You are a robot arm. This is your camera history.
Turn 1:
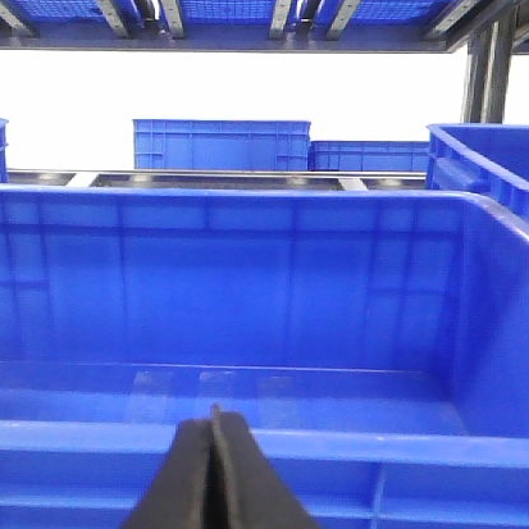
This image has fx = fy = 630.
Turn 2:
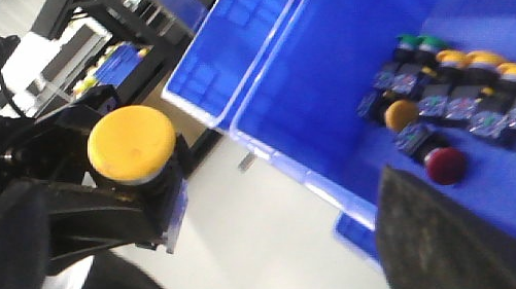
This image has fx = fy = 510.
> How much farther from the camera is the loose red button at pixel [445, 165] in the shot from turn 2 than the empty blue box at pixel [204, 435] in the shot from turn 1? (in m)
0.381
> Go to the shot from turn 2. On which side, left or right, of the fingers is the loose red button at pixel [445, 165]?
right
